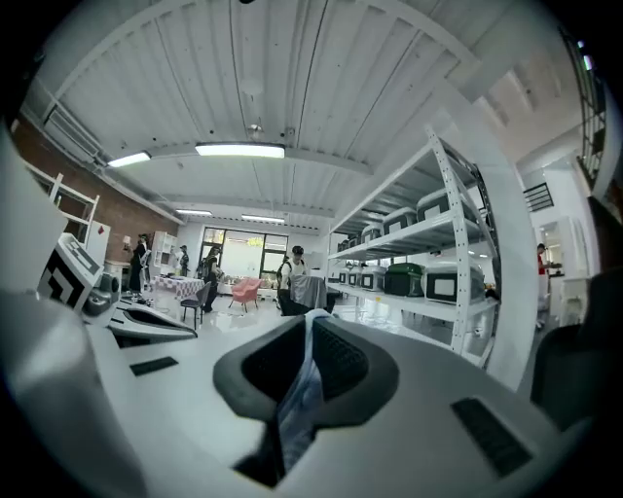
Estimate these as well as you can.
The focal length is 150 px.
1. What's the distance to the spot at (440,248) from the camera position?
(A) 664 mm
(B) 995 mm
(B) 995 mm
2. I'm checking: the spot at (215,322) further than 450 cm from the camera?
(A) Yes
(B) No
(B) No
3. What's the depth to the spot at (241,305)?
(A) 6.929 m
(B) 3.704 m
(B) 3.704 m
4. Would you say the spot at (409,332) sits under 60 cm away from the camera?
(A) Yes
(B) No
(B) No
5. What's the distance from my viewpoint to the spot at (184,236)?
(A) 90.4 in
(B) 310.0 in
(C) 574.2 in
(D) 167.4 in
(D) 167.4 in
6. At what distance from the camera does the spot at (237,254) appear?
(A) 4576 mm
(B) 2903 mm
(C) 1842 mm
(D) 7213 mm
(A) 4576 mm
